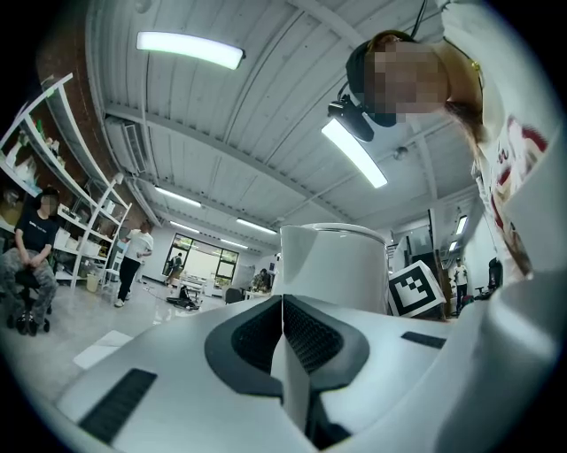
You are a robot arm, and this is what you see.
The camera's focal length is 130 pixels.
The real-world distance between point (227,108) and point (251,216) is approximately 285 cm.
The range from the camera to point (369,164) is 137 cm.
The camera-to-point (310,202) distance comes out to 260 cm.
